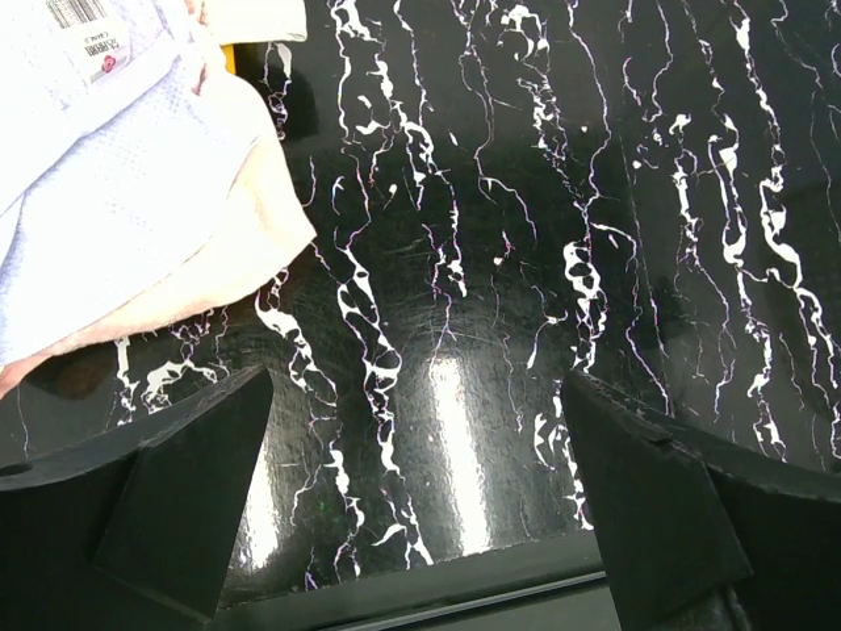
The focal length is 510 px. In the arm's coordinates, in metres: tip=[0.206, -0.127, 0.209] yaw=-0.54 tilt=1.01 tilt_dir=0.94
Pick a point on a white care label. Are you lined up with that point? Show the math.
White care label: pixel (95, 33)
Spot straight below the gripper: (376, 390)
Error right in the image ≈ -0.146 m
Error up in the image ≈ 0.169 m
Image right, in the arm's axes = (cos(yaw), sin(yaw)) = (cos(-0.54), sin(-0.54)) = (0.858, -0.514)
Image up, in the arm's axes = (-sin(yaw), cos(yaw)) = (0.514, 0.858)
Move = error right × image right + error up × image up = -0.146 × (0.858, -0.514) + 0.169 × (0.514, 0.858) = (-0.038, 0.220) m
New position = tip + move = (0.206, -0.127) + (-0.038, 0.220) = (0.168, 0.093) m
Distance to move = √((-0.038)² + 0.220²) = 0.223 m
Lined up (within 0.02 m)? 0.223 ≥ 0.02, so no
